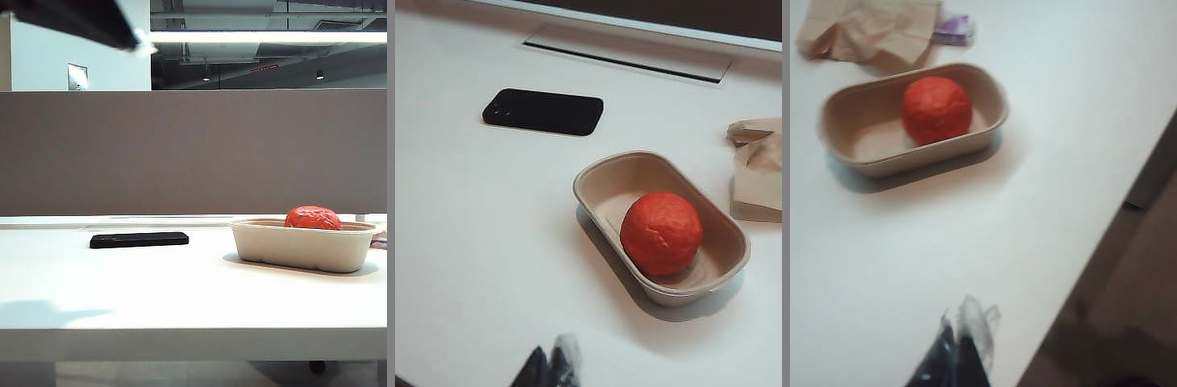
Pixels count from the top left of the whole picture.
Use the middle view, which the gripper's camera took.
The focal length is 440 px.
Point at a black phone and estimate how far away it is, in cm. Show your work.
Location: (543, 111)
Opposite edges: (486, 105), (599, 118)
Apparent size = √((599 − 486)² + (118 − 105)²) = 114 px
Physical size ≈ 17.0 cm
Depth = focal length × physical size / apparent size = 440 × 17.0 / 114 = 65.6 cm
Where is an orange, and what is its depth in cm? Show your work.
Location: (662, 232)
Opposite edges: (632, 204), (691, 263)
Apparent size = √((691 − 632)² + (263 − 204)²) = 83 px
Physical size ≈ 7.4 cm
Depth = focal length × physical size / apparent size = 440 × 7.4 / 83 = 39.2 cm
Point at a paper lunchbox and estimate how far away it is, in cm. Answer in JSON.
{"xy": [597, 178], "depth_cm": 47.7}
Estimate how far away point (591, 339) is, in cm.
37.7
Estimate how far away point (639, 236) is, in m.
0.384
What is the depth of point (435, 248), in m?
0.462
